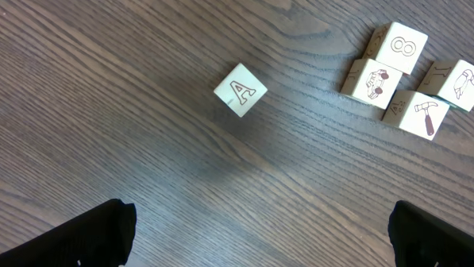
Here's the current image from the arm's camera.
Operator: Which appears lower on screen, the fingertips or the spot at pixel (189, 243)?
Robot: the spot at pixel (189, 243)
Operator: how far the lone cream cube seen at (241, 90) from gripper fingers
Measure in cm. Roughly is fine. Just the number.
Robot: 11
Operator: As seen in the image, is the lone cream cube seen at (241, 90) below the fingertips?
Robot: no
